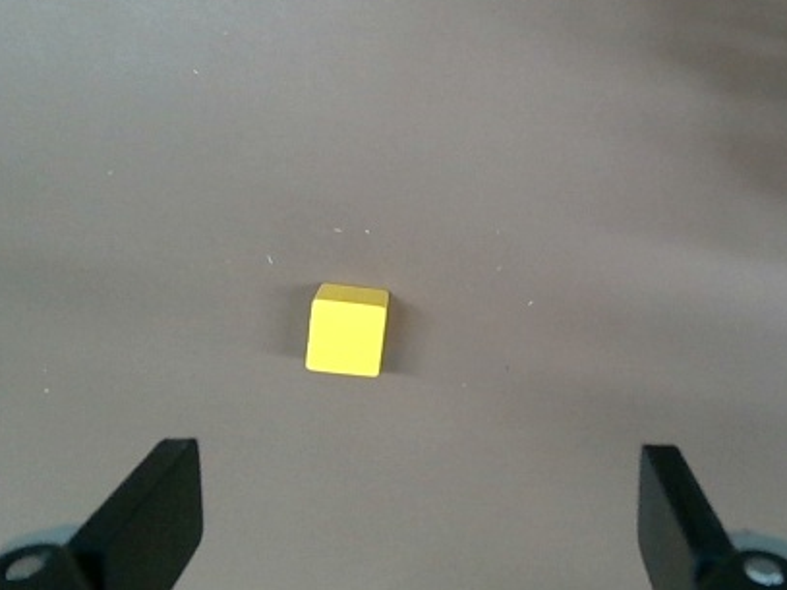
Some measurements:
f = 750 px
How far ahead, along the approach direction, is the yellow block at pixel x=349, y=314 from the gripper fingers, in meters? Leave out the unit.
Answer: 0.328
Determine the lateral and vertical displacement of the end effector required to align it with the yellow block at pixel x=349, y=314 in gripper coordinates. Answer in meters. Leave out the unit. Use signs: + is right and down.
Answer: [-0.071, 0.060]
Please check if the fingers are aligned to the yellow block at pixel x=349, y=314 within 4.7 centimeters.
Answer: No
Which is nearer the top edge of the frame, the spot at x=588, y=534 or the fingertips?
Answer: The fingertips
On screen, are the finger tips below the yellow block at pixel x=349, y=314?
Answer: Yes
